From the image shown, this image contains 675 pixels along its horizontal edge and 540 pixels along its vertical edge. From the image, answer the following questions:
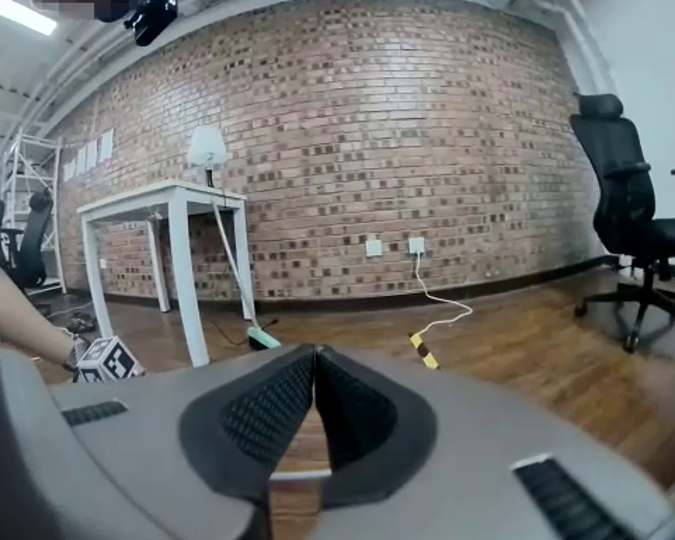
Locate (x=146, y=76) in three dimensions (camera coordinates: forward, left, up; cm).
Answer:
(90.8, 161.0, 157.5)

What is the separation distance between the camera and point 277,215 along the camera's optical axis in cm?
116.4

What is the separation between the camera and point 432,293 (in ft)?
4.046

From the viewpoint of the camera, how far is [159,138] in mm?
1051

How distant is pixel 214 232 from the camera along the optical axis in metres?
1.191

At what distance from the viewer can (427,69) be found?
3.067ft

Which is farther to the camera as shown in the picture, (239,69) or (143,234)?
(143,234)

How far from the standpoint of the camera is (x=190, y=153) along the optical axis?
81.4cm

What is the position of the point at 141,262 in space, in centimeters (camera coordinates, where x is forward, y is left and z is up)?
(125.1, 149.3, -0.2)

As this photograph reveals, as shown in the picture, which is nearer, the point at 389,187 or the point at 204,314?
the point at 389,187

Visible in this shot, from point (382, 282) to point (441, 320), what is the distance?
378 millimetres

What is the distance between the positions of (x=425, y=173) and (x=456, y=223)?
34.6 centimetres

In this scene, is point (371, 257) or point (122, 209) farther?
point (371, 257)

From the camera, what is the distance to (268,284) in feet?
4.090

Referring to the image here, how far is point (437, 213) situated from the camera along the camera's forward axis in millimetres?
1140

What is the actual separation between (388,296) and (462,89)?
140.4 cm

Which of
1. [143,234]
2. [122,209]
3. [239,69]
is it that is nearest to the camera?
[122,209]

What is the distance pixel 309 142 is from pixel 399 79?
70.2 cm

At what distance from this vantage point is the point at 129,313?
1159mm

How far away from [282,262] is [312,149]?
27.09 inches

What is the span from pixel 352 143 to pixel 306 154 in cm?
27.5

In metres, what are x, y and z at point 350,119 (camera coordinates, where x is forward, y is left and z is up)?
(1.034, -0.087, 0.856)

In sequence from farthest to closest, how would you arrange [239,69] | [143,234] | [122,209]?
[143,234], [239,69], [122,209]
